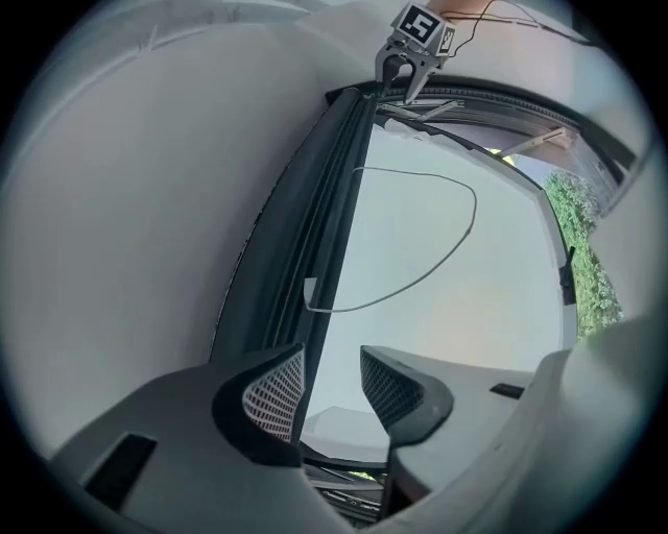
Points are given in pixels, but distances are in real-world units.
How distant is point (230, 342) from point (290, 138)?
393 mm

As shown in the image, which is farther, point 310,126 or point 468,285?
point 310,126

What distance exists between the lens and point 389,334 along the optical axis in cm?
22.5

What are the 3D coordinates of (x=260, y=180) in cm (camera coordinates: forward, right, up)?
(24.5, -13.2, 15.1)

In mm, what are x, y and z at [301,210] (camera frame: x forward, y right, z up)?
(167, -37, 62)

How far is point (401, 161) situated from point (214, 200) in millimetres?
421

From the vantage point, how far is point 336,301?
0.800 feet

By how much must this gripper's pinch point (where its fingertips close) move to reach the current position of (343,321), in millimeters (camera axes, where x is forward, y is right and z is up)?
(124, 6, -33)

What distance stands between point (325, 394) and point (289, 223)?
24.5cm

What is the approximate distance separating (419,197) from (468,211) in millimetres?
131

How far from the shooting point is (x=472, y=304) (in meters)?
0.23

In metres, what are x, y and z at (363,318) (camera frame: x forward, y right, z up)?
(0.235, 0.045, -0.082)

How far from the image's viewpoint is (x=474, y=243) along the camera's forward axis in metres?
0.27

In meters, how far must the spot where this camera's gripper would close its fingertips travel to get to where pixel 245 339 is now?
0.09

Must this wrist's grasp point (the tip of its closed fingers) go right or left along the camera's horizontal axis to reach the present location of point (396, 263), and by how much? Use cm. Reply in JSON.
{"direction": "right", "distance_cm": 9.8}

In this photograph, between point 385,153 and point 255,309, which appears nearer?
point 255,309

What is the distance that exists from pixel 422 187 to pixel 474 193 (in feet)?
0.54

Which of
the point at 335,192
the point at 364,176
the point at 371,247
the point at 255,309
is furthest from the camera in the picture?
the point at 364,176

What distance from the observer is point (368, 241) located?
27.7 centimetres

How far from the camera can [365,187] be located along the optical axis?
0.32 meters

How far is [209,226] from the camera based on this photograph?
179 mm

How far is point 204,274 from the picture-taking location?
180mm

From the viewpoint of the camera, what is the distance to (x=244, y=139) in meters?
0.20

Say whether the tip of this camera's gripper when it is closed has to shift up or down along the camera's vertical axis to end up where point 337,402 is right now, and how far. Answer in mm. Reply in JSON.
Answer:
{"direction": "down", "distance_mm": 153}

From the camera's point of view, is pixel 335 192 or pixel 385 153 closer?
pixel 335 192

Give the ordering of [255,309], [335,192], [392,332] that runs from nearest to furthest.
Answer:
[255,309] < [335,192] < [392,332]

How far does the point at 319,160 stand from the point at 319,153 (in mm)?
14
